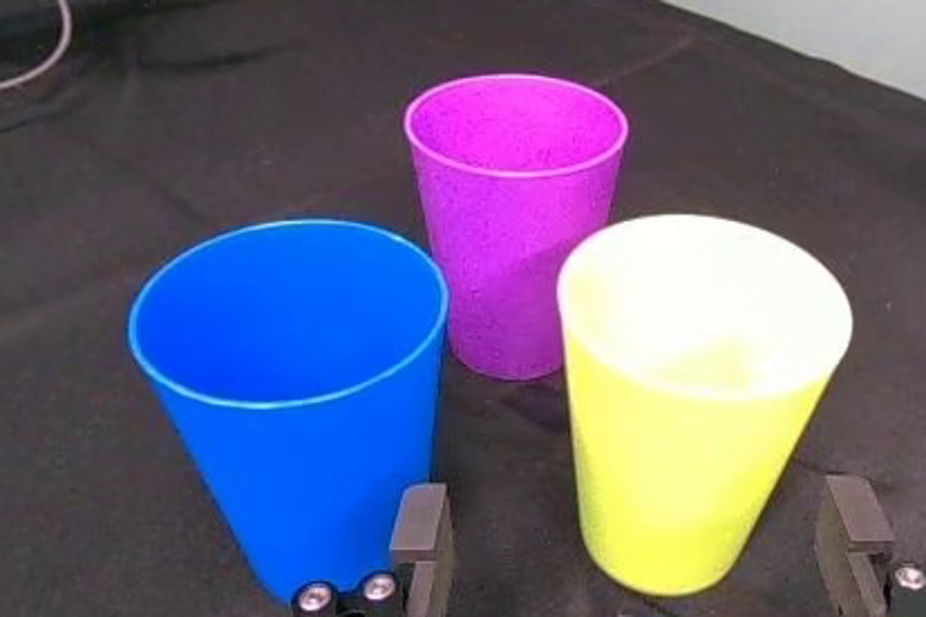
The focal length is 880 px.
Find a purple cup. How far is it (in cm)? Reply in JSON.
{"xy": [513, 150], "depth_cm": 28.8}
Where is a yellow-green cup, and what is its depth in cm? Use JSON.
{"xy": [707, 327], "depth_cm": 22.7}
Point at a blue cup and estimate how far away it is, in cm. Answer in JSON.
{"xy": [285, 340], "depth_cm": 22.0}
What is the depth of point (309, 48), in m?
0.48
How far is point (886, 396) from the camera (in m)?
0.29
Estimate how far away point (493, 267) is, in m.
0.25
